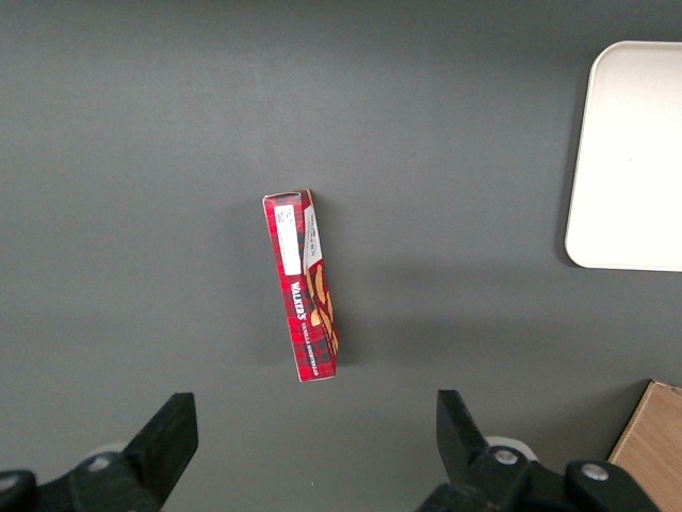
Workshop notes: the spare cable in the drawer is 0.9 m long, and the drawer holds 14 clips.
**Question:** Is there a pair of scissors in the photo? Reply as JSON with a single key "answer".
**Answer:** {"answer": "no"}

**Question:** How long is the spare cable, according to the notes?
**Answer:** 0.9 m

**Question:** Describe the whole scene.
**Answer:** A red plaid Walkers box lies on a plain grey surface, with part of a white tray-like object at the upper right and the corner of a brown wood-grained object at the lower right. Two black gripper fingers reach in from the bottom edge.

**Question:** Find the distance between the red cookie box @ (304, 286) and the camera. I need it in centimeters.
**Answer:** 44.2 cm

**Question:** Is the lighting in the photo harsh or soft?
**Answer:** The lighting is soft, with diffuse shadows.

